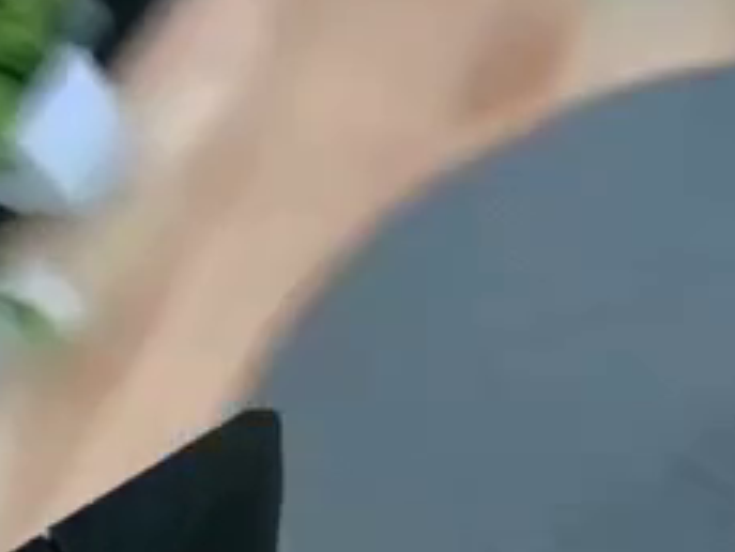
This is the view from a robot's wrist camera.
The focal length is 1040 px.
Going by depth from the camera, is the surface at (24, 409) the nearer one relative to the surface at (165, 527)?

No

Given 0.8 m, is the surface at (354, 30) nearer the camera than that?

Yes

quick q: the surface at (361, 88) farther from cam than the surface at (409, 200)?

Yes

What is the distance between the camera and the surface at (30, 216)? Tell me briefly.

0.562 m or so.

